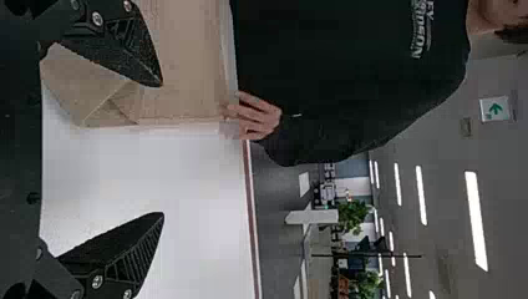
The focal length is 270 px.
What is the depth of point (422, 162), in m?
5.71
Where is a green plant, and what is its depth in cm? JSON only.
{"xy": [354, 216], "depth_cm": 901.0}
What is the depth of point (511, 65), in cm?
259.4
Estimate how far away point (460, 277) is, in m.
4.27
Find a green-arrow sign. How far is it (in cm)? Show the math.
Pixel: (497, 110)
Edge pixels: (493, 98), (495, 120)
Apparent span = √((495 − 493)² + (120 − 98)²) = 22 px
Actual span ≈ 21.9 cm
Depth = focal length × actual span ÷ apparent span = 270 × 21.9 ÷ 22 = 268.8 cm
